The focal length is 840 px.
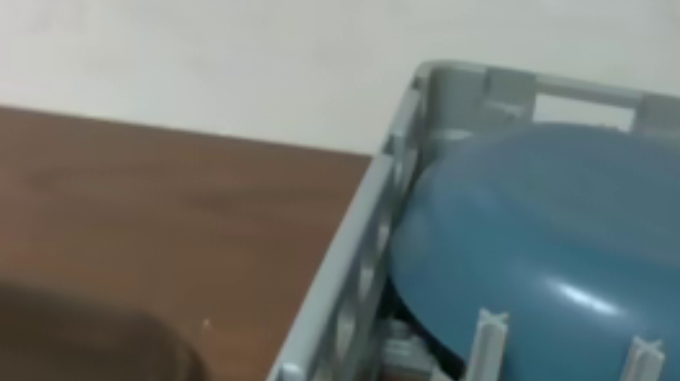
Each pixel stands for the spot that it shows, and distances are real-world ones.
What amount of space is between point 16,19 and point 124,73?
7.7 cm

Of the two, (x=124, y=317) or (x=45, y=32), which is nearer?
(x=124, y=317)

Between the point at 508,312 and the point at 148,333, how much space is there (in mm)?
174

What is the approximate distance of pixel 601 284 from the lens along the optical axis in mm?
296

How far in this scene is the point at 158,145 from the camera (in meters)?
0.605

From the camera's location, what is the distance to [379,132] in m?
0.611

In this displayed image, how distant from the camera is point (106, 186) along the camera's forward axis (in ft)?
1.776

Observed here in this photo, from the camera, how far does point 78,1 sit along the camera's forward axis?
60.6 cm

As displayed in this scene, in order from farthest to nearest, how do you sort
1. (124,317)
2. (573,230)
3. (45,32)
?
(45,32)
(124,317)
(573,230)

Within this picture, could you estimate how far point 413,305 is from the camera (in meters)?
0.340

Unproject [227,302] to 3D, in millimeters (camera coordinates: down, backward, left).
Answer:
(58, -433, 55)

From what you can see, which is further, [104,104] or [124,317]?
[104,104]

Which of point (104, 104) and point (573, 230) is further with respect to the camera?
point (104, 104)

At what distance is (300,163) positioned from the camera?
1.957 feet

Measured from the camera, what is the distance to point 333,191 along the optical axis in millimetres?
559

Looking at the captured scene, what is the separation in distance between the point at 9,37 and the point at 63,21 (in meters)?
0.041

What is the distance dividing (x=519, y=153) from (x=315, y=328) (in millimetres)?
166

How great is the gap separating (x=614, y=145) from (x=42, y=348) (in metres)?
0.282

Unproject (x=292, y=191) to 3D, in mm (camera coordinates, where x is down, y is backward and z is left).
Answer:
(2, -554, 28)

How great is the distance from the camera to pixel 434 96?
1.627 feet

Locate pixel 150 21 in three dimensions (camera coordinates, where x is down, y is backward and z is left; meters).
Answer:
(-0.111, -0.604, 0.124)

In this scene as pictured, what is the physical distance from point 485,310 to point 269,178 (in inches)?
11.17

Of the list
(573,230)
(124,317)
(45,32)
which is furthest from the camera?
(45,32)
